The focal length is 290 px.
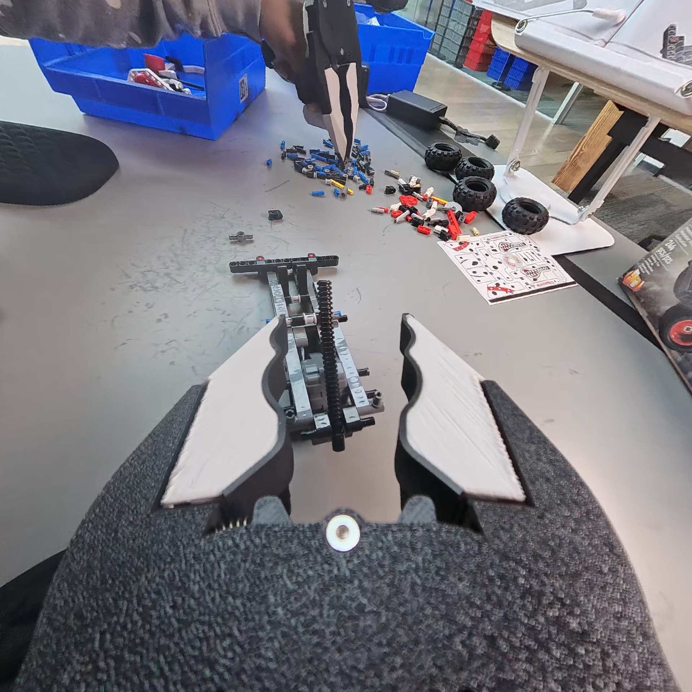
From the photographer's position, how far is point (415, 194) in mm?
402

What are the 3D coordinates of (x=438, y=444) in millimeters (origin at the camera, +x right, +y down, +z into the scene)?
(23, 25, 72)

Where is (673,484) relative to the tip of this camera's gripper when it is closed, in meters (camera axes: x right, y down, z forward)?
(0.241, 0.117, 0.061)

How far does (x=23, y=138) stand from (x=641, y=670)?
1.810 ft

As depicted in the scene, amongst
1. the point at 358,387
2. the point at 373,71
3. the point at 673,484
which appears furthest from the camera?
the point at 373,71

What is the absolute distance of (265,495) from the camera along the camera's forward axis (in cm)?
6.9

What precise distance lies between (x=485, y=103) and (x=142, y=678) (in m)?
4.470

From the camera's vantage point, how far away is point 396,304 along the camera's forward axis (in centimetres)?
28.2

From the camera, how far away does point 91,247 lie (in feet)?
0.877

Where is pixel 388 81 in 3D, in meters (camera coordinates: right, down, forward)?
(0.094, -0.583, 0.641)

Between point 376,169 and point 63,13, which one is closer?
point 63,13

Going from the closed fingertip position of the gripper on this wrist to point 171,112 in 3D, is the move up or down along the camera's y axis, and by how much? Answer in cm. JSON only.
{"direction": "up", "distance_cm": 29.2}

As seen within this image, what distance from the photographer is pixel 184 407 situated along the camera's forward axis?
3.23 inches

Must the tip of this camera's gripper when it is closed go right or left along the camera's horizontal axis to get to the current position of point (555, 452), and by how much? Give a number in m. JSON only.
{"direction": "right", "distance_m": 0.051}

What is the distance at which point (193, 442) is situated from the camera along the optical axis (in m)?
0.072

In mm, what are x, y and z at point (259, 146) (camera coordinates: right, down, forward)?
(-127, -294, 428)

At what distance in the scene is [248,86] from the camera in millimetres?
485

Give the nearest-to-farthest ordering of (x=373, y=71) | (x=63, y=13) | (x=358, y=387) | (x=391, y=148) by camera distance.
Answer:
(x=358, y=387)
(x=63, y=13)
(x=391, y=148)
(x=373, y=71)

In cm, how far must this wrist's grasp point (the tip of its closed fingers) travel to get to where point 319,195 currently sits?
28.6

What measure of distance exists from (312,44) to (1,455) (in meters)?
0.448

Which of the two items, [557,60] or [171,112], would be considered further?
[171,112]

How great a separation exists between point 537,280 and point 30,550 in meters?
0.457

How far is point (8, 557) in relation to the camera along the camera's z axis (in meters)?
0.143

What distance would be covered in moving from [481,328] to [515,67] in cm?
517.4

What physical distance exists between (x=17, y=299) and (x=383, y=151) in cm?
49.4

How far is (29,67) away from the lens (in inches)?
18.42

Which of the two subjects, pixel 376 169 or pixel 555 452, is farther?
pixel 376 169
